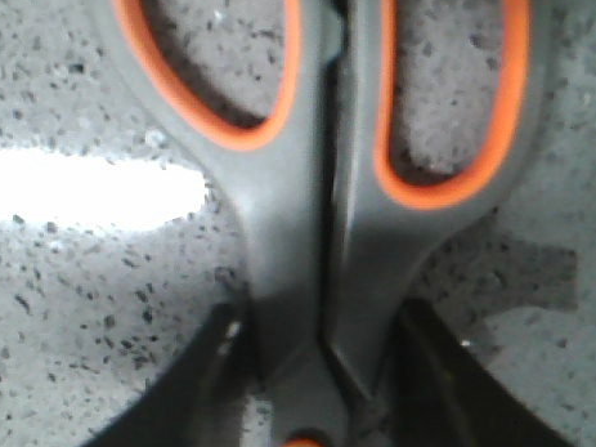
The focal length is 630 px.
Query: For this image, determine the depth of the spot at pixel x=83, y=312. (in millimeters) Tell me briefly.
Result: Its depth is about 130 millimeters.
Query: does the spot at pixel x=8, y=26 sit further than 50 millimeters away from the lens
Answer yes or no.
Result: Yes
Query: How far is the spot at pixel x=247, y=278 from me, looking through this camera in millimeters? Tell me briefly.
Result: That's 120 millimeters.
Query: depth from camera for the spot at pixel x=200, y=249
(in millimeters) Tell me briefly.
Result: Depth: 126 millimeters.
Query: Where along the depth axis is the spot at pixel x=192, y=177, counting from the camera in millimeters? Tell me briefly.
Result: 123 millimeters from the camera.
Query: Less than 220 millimeters from the camera: is that where the spot at pixel x=371, y=97 is? Answer yes or no.
Result: Yes
